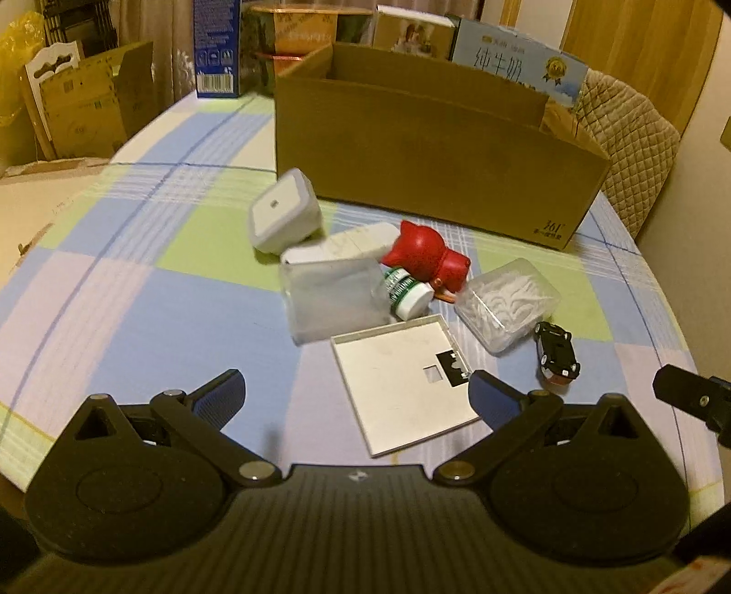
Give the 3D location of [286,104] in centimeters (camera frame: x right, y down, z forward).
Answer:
(-6.4, -16.6, 26.9)

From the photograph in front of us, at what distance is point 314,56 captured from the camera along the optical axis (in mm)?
324

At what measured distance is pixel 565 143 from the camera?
247mm

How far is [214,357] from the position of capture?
216 millimetres

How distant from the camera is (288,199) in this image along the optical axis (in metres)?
0.264

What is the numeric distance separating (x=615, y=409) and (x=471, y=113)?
0.255 meters

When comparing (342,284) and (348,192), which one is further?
(348,192)

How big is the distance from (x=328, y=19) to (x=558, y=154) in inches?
15.45

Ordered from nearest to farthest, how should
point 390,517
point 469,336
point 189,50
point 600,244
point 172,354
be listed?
point 390,517
point 172,354
point 469,336
point 600,244
point 189,50

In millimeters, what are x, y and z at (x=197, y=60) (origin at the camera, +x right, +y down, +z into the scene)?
(-285, -408, 456)

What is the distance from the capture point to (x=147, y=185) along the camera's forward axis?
33.6 centimetres

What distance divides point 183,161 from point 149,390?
308 millimetres

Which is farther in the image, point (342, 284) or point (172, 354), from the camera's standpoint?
point (342, 284)

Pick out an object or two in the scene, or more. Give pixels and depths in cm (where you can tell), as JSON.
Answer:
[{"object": "clear plastic box", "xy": [329, 297]}, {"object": "black toy car", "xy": [558, 354], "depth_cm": 22.2}, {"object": "clear floss-pick box", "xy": [507, 302]}, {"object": "flat white tray", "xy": [402, 379], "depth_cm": 22.4}, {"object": "red figurine", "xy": [425, 258], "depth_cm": 26.2}, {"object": "white square case", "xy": [283, 213], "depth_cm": 25.8}]

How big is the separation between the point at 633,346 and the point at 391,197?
301 mm

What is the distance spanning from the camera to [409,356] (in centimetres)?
23.7

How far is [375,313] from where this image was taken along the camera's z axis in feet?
0.836

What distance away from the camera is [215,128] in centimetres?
43.8
